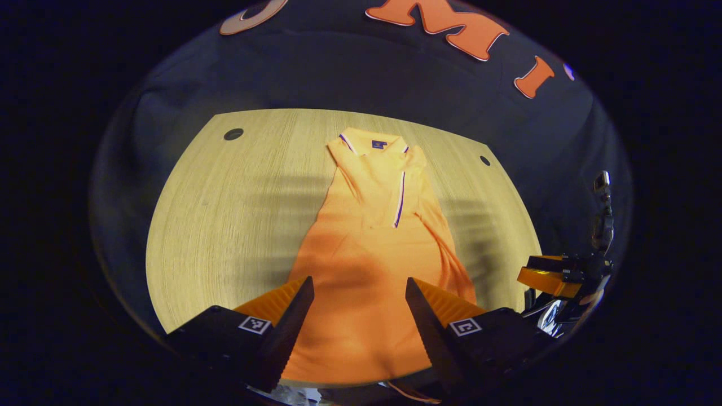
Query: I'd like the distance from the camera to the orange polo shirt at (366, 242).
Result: 0.292 meters
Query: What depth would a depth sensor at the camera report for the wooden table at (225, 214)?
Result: 0.254 meters
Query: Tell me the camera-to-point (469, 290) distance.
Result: 0.272 meters
